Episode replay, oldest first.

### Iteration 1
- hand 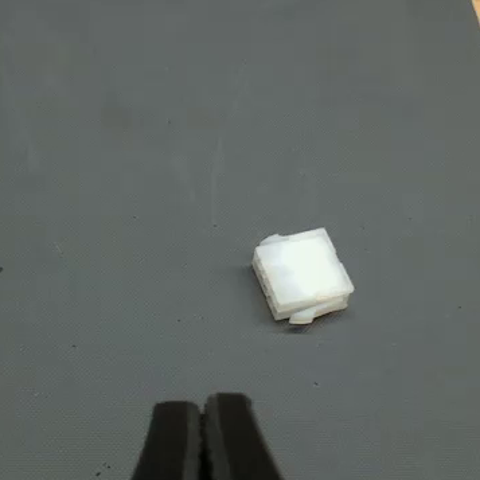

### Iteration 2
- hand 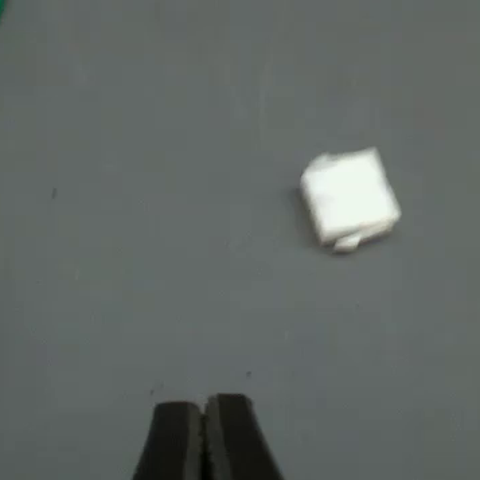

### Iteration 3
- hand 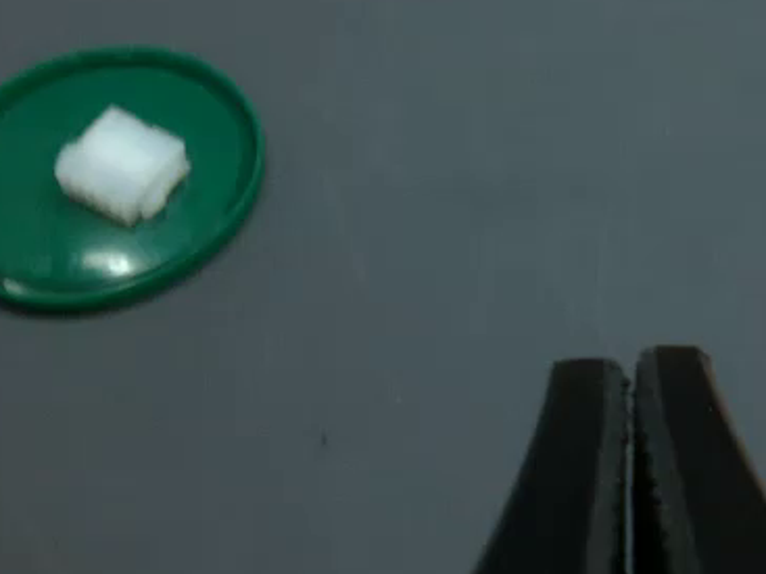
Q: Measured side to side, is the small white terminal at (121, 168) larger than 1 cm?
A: yes
